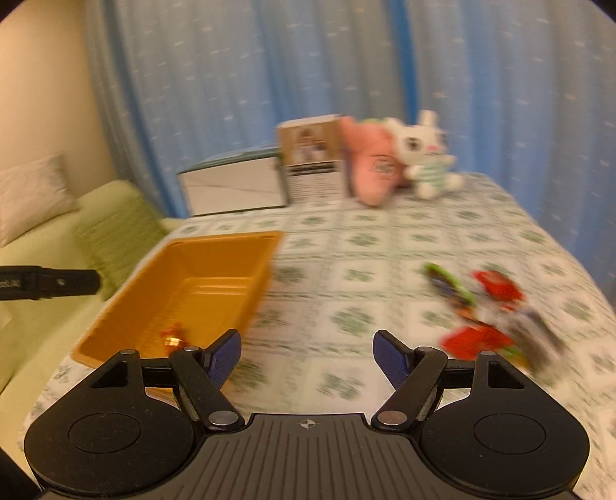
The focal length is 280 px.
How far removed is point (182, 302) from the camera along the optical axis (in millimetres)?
413

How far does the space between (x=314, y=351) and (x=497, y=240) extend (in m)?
0.340

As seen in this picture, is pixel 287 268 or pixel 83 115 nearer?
pixel 287 268

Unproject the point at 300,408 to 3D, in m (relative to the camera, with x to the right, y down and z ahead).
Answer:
(-0.006, 0.130, 0.243)

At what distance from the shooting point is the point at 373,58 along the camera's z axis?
588mm

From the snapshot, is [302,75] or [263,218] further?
[302,75]

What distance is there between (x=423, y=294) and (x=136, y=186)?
1.587 m

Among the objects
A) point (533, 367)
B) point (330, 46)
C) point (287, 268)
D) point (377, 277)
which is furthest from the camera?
point (330, 46)

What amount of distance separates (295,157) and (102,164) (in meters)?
1.416

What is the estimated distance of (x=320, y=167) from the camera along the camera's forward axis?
600mm

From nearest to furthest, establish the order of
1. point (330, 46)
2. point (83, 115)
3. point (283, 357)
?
point (283, 357)
point (330, 46)
point (83, 115)

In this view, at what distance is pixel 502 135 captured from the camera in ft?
2.012

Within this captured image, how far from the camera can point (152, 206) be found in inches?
55.02

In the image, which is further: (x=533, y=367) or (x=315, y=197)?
(x=315, y=197)

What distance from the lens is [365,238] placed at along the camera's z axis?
465mm

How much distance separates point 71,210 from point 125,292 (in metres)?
1.122

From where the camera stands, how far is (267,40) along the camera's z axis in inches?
29.32

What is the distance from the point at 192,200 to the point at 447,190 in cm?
60.7

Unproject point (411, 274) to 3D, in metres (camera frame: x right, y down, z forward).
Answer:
(0.141, 0.010, 0.371)

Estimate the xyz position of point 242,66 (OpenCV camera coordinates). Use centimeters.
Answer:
(-21.8, -68.0, 78.9)

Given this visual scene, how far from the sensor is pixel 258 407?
0.250m

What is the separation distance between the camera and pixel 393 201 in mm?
570

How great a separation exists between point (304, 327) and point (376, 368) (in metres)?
0.102
